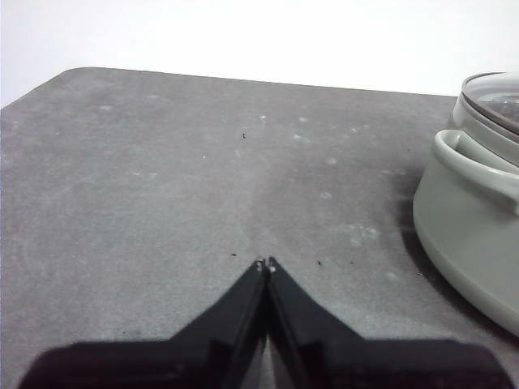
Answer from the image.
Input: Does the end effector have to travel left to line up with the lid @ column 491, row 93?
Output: no
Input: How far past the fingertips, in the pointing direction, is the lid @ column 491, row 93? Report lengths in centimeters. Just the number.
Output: 21.0
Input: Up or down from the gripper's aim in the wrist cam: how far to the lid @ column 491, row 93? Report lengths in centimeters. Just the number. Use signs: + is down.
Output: -4.3
